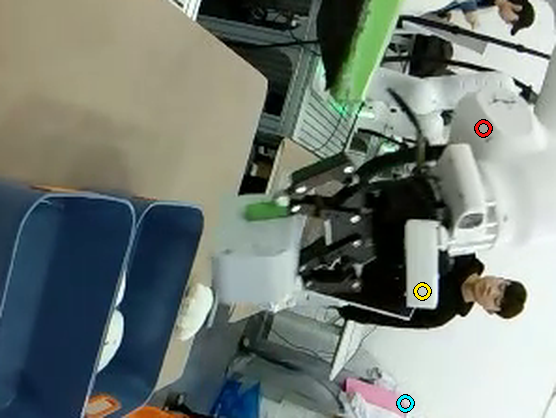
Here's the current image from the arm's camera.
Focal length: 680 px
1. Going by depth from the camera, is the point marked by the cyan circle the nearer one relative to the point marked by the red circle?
no
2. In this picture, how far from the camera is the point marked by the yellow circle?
0.57 m
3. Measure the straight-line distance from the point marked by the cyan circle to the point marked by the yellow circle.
5.34 m
